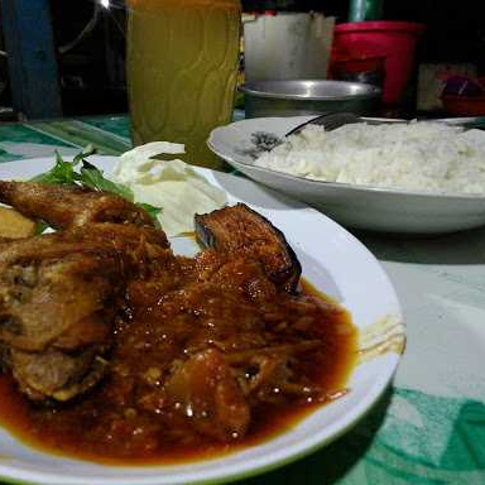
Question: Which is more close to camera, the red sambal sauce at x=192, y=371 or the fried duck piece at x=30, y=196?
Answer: the red sambal sauce

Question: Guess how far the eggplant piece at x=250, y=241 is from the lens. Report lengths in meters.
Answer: about 0.329 meters

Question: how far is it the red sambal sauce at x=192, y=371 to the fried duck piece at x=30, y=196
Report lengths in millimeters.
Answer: about 142 millimeters

